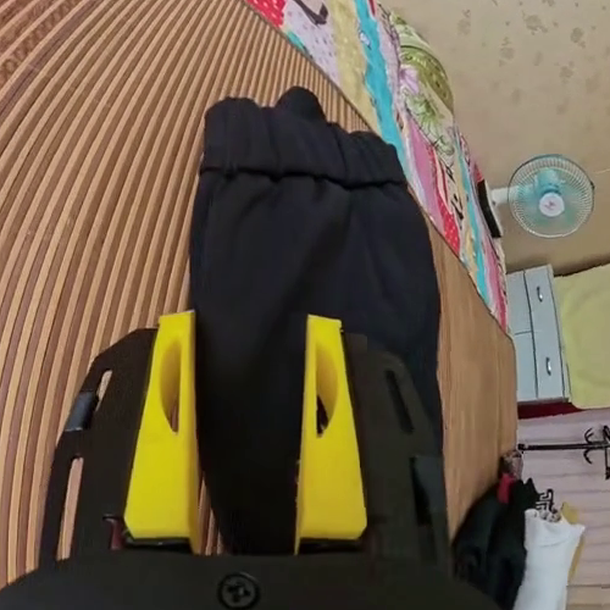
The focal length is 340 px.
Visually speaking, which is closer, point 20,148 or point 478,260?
point 20,148

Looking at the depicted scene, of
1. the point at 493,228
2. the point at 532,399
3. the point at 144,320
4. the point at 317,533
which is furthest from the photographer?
the point at 532,399

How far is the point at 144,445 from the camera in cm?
7.0

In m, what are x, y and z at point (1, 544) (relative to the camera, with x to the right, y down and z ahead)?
(-0.141, 0.115, 0.096)

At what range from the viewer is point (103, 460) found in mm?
64

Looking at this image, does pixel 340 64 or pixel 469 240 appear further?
pixel 469 240

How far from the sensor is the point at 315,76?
40.2cm

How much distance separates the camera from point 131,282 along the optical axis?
7.06 inches

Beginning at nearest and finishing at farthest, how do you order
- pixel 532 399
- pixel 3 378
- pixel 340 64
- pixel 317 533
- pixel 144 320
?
pixel 317 533 → pixel 3 378 → pixel 144 320 → pixel 340 64 → pixel 532 399

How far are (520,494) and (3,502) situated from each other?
940 mm

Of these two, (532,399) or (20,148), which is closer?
(20,148)

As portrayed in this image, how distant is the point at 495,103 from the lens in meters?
1.169

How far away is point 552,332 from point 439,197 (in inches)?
72.09

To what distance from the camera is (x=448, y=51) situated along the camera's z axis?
1010 mm

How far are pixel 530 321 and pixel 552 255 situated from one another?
0.464 m

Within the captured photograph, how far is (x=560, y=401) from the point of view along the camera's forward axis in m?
2.033

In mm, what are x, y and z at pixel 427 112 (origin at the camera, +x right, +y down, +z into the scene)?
(348, -523, 845)

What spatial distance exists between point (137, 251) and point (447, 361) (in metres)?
0.586

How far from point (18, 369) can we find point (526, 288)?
2.634 meters

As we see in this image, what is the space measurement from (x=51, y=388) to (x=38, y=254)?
2.74 inches

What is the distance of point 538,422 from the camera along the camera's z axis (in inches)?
83.75

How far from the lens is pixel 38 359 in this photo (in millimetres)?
134

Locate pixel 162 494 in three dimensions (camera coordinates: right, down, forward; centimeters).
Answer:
(-2.9, 4.0, 6.1)
